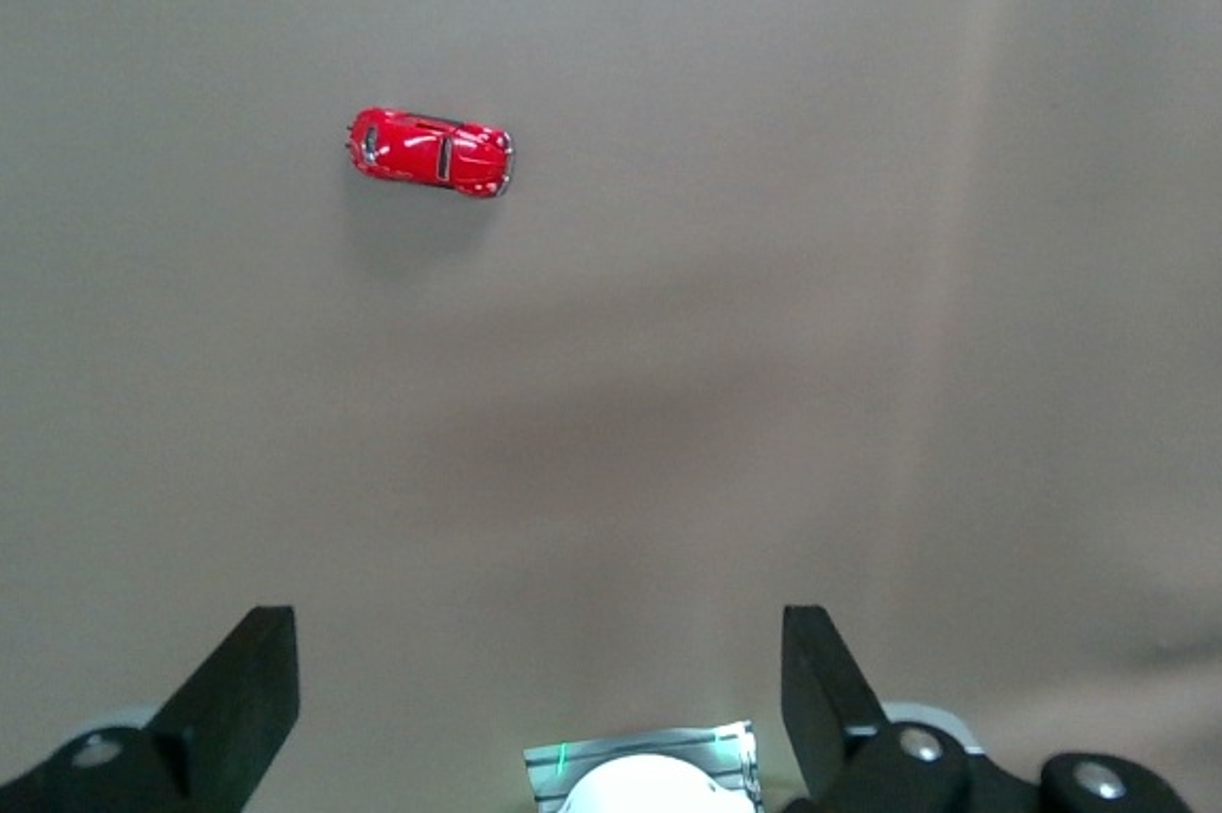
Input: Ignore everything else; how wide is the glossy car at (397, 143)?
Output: Maybe 4.4 centimeters.
